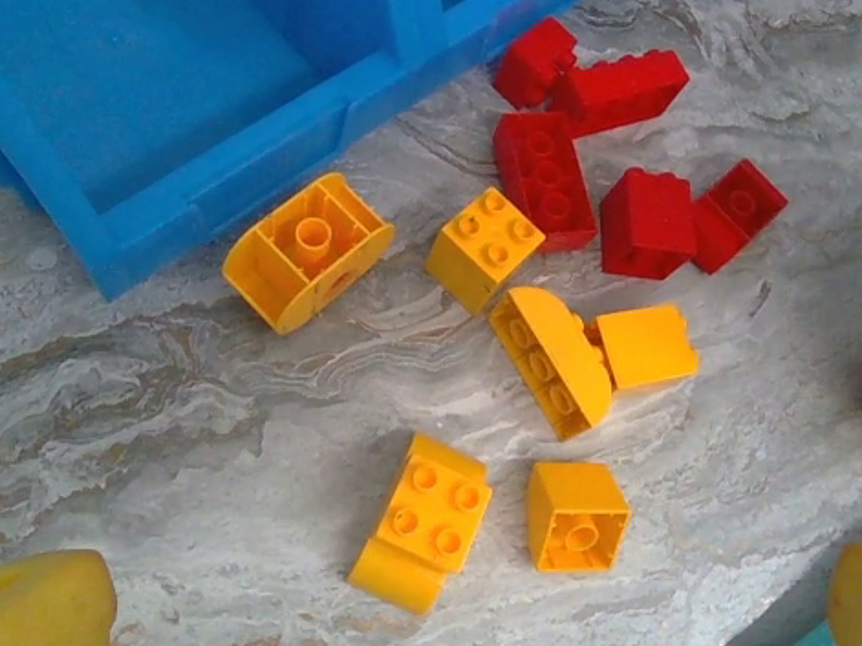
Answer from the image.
(1) find the forward offset of the tray at (140, 79) from the fingertips along the gripper's pointing direction
[inches]
Solution: 10.3 inches.
(2) Robot, how far up or down in your own frame do you need to shift to line up with the tray at (140, 79) in inches?
Solution: Up 1.2 inches.
(3) Sideways, where's the tray at (140, 79) compared to the fingertips in inches?
Solution: Left 5.7 inches.
